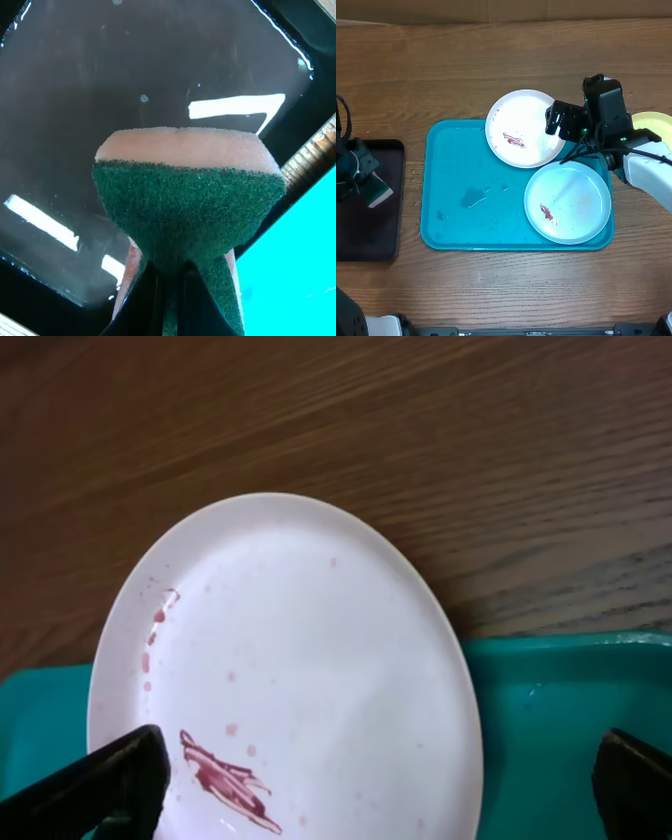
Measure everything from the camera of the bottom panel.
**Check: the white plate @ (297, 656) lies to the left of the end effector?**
yes

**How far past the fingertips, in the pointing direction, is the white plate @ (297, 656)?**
Measured along the approach axis, the fingertips are short of the white plate @ (297, 656) by 0.09 m.

